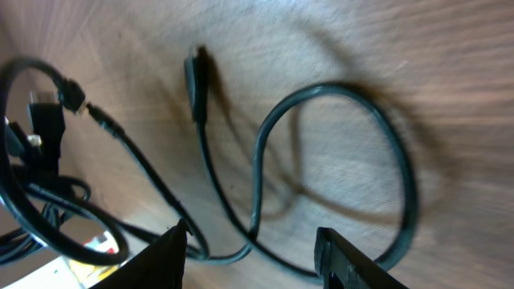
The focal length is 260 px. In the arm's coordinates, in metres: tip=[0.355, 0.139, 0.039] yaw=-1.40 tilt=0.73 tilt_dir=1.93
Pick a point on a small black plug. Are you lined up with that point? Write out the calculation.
Small black plug: at (197, 61)
Spot straight below the gripper: (322, 174)
Offset right in the picture ~ -0.089 m
Offset up in the picture ~ 0.040 m
Picture right, in the arm's axes = (cos(yaw), sin(yaw)) = (cos(-1.40), sin(-1.40)) = (0.170, -0.985)
Picture up, in the arm's axes = (-sin(yaw), cos(yaw)) = (0.985, 0.170)
Move = offset right * picture right + offset up * picture up = -0.089 * (0.170, -0.985) + 0.040 * (0.985, 0.170) = (0.024, 0.094) m
Target = tip + move = (0.355, 0.139) + (0.024, 0.094) = (0.379, 0.233) m
Length of the move = sqrt(0.024**2 + 0.094**2) = 0.097 m
Lined up (within 0.02 m)? 0.097 >= 0.02, so no
